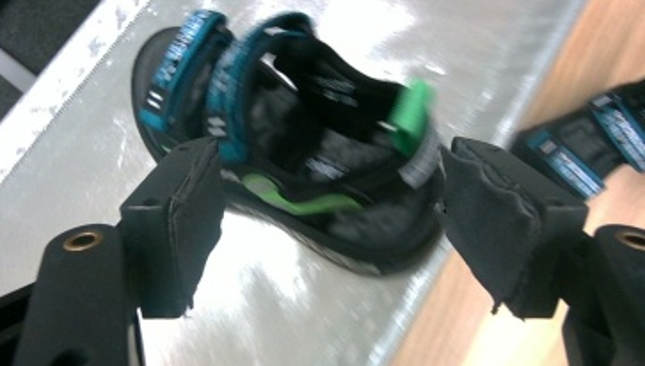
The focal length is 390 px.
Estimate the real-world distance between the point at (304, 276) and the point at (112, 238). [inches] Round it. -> Around 6 in, point to point.
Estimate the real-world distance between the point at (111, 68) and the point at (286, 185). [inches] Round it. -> Around 7 in, point to point.
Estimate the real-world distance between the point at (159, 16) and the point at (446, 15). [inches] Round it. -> Around 7 in, point to point.
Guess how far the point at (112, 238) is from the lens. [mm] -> Estimated at 69 mm.
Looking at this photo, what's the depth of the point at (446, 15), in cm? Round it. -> About 23 cm.
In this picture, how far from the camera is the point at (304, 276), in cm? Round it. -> It's about 20 cm away.
